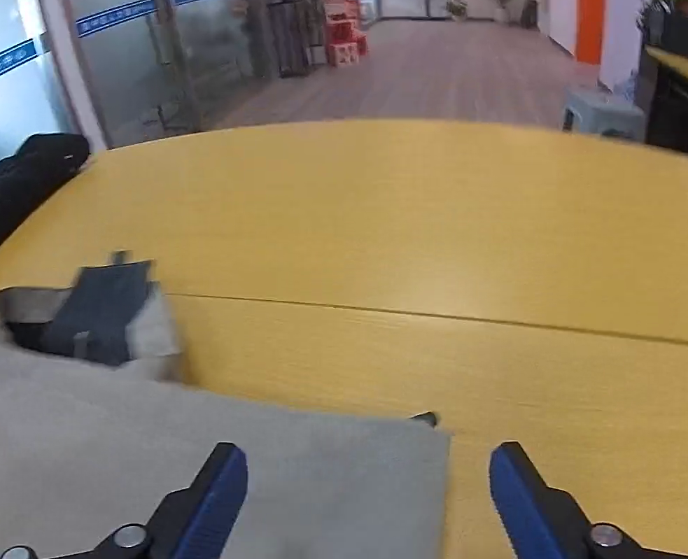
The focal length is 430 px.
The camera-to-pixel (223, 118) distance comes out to 134.5 in.
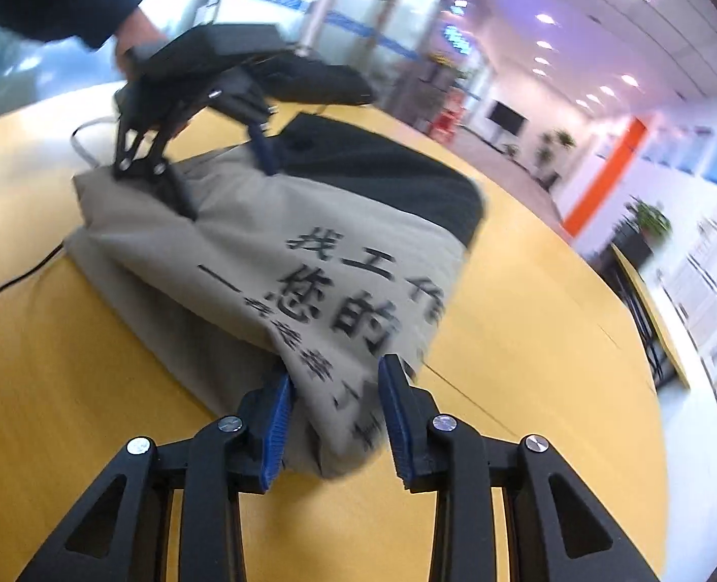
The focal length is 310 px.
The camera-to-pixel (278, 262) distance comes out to 4.8 in.
